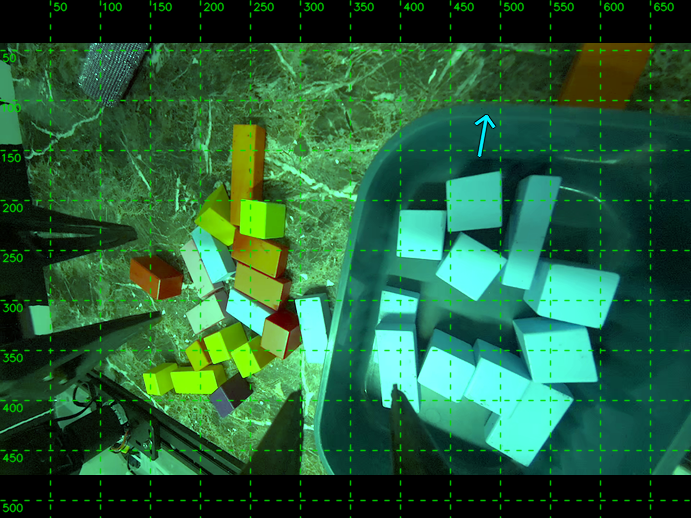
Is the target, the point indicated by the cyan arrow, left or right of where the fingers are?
Right.
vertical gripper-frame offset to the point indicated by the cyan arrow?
9.5 centimetres up.
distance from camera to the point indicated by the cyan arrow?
10.9 centimetres.
